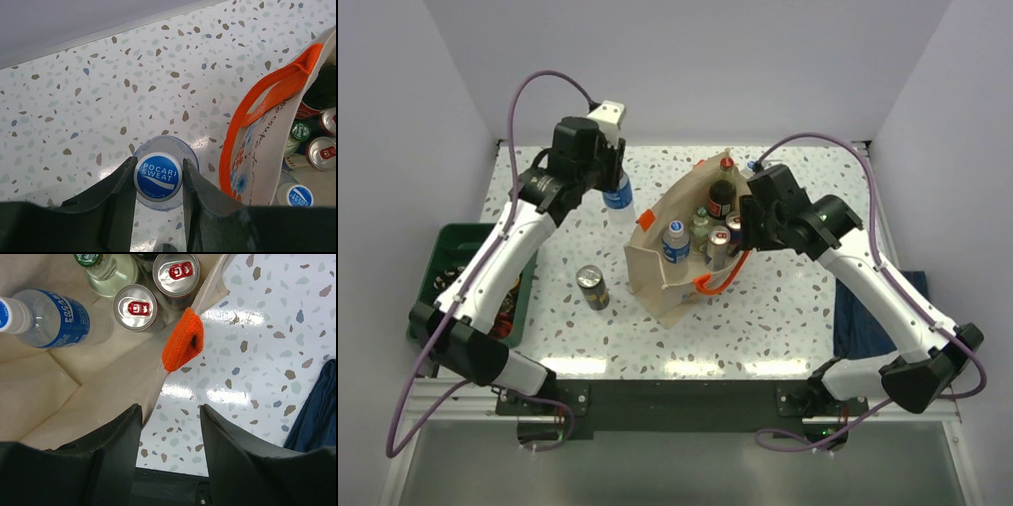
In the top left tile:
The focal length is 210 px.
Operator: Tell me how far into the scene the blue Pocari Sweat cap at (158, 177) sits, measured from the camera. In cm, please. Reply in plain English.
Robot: Maybe 12.0 centimetres.
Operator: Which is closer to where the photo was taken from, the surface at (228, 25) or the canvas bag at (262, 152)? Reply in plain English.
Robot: It's the canvas bag at (262, 152).
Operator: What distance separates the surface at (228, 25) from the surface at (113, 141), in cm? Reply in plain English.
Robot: I get 39.1 centimetres.
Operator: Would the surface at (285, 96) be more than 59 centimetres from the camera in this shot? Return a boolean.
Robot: false
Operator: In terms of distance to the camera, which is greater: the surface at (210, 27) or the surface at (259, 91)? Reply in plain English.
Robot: The surface at (210, 27) is further.
